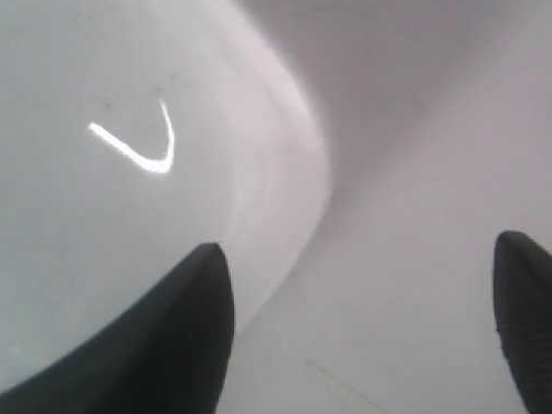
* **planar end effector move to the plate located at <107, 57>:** left by 7cm, up by 4cm
